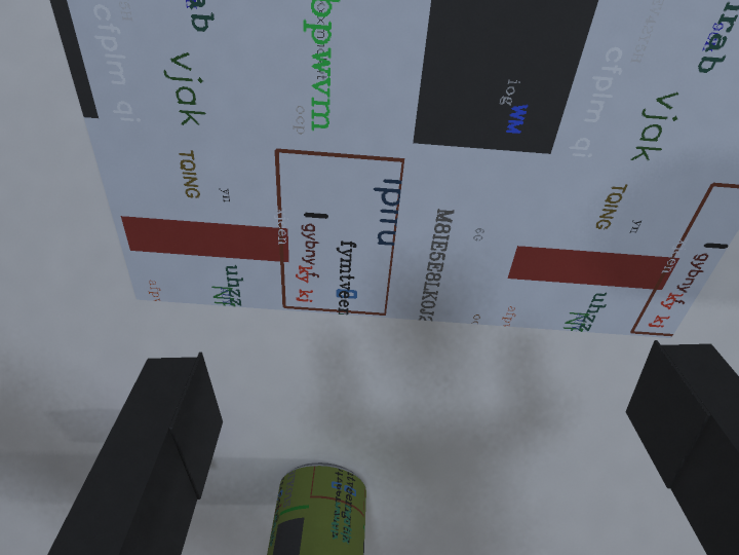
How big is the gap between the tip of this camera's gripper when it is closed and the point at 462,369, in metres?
0.203

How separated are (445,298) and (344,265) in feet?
0.188

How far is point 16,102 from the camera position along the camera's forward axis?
206 millimetres

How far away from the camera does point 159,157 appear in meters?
0.219

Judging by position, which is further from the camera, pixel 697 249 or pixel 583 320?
pixel 583 320

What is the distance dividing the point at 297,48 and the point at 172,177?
3.24 inches

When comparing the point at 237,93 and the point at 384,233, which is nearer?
the point at 237,93

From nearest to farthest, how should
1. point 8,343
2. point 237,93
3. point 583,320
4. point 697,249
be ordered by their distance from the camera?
point 237,93 < point 697,249 < point 583,320 < point 8,343

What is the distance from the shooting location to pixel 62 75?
19.8 centimetres

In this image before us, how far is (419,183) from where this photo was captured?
0.729 feet

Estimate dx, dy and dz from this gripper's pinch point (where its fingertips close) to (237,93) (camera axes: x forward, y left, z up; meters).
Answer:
(0.099, 0.065, 0.096)

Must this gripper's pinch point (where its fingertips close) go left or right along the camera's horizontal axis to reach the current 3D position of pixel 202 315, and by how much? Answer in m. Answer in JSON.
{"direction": "left", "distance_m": 0.105}

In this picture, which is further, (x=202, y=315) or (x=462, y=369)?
(x=462, y=369)

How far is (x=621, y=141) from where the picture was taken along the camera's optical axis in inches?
8.17

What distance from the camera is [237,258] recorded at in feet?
0.824

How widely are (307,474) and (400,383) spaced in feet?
0.355

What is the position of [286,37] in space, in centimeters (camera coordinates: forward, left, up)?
(18.7, 3.1, 9.1)

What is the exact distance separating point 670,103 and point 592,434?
0.223m

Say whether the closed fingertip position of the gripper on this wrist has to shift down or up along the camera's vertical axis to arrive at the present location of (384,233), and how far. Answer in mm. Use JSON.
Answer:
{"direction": "up", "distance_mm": 43}

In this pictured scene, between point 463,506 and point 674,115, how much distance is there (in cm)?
31.9

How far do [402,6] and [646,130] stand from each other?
112 millimetres

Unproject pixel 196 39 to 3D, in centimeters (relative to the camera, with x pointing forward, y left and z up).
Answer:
(18.8, 6.6, 9.1)

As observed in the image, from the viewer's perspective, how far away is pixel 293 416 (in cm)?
33.0

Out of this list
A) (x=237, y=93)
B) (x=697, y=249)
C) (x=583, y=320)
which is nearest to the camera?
(x=237, y=93)

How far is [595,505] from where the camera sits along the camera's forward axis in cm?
38.8

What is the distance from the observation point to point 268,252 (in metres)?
0.248

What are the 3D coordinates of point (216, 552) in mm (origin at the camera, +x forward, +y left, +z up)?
(460, 143, -256)
